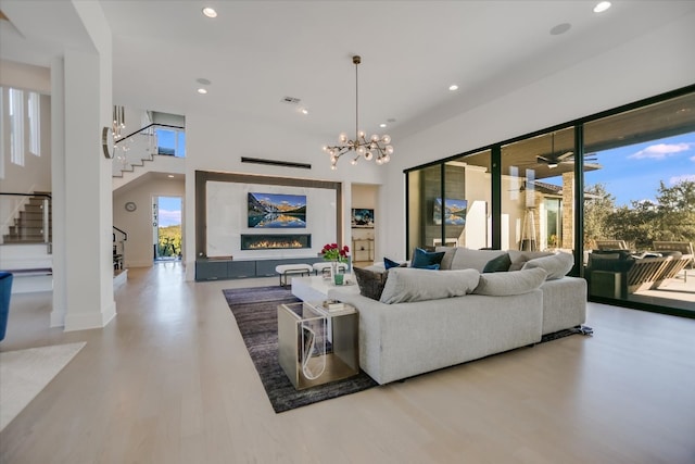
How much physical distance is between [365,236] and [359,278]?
8.58 m

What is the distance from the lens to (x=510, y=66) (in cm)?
450

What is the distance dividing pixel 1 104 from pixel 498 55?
5130 millimetres

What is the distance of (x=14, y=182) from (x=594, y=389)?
20.6ft

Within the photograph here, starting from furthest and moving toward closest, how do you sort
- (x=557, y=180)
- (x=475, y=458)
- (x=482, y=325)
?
(x=557, y=180), (x=482, y=325), (x=475, y=458)

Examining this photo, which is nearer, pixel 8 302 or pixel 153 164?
pixel 8 302

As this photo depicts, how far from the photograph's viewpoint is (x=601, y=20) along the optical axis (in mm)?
3465

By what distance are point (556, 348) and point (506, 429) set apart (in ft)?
5.31

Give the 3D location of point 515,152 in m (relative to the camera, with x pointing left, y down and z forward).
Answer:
(-3.20, -1.51, 5.57)

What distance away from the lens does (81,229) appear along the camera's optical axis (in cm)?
332

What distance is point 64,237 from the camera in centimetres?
336

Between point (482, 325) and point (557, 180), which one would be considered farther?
point (557, 180)

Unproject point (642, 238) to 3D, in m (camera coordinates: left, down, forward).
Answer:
(-4.10, 0.09, 4.07)

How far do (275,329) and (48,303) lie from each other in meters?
3.84

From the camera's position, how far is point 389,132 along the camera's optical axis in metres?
7.74

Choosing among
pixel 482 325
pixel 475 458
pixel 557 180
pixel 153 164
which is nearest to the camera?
pixel 475 458

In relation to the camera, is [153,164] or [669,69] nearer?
[669,69]

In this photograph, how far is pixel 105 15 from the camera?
3414 mm

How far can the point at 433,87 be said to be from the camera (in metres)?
5.22

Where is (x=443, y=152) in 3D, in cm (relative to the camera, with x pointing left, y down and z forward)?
(-227, -187, 690)

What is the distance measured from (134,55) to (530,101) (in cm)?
637

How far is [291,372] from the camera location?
214 cm

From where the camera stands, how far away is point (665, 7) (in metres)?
3.26
